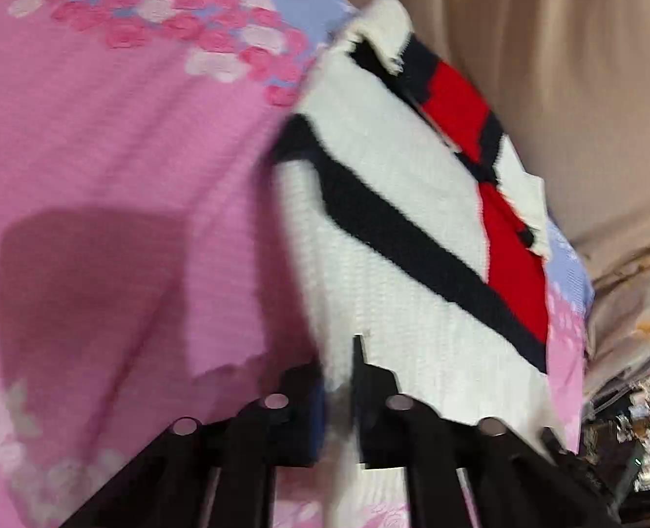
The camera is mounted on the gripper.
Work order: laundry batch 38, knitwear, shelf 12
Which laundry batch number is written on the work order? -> Batch 38
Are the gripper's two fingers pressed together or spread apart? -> Slightly spread apart
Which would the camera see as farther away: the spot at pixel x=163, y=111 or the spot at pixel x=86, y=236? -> spot at pixel x=163, y=111
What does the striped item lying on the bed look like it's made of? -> Ribbed knit fabric
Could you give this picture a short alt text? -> A black two-fingered gripper reaches toward a white, black and red striped knit garment on a pink floral bedspread.
